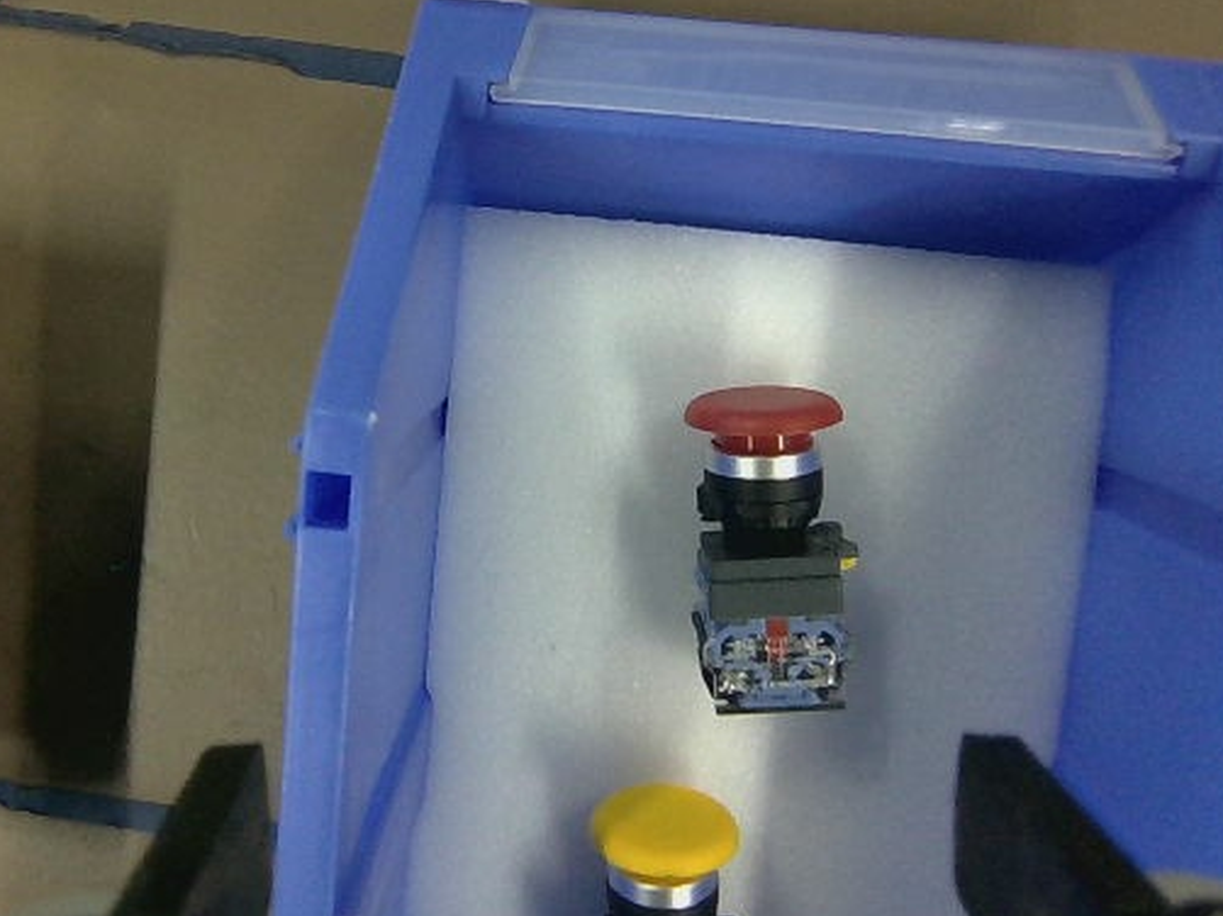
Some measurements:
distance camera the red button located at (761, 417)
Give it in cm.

Approximately 27.3 centimetres.

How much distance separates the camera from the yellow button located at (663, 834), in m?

Approximately 0.292 metres.

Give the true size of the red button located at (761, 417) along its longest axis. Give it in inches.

Approximately 1.5 inches.

